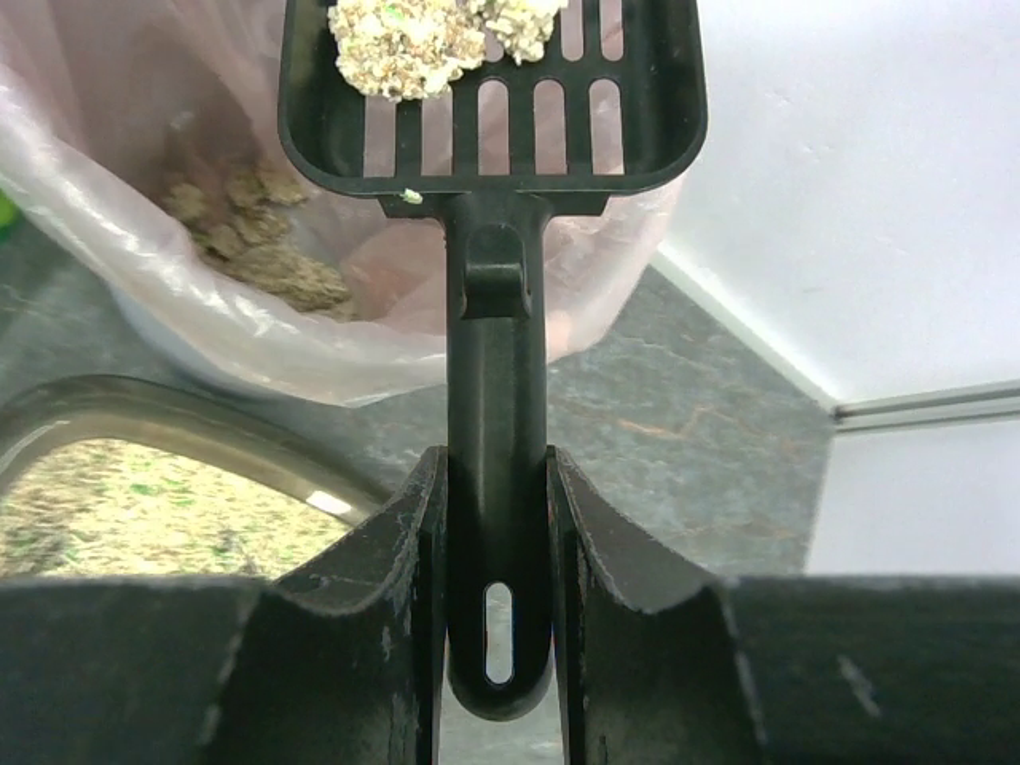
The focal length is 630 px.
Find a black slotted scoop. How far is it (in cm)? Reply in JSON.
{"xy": [494, 215], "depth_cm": 14.1}
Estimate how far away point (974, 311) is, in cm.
55.7
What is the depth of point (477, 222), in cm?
14.0
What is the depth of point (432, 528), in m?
0.100
